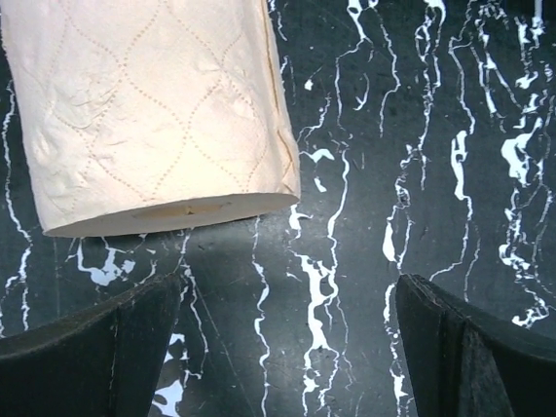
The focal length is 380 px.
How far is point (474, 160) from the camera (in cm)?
29.0
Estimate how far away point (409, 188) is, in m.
0.28
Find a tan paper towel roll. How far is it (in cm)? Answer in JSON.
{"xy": [155, 116], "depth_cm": 12.9}
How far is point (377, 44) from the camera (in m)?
0.27
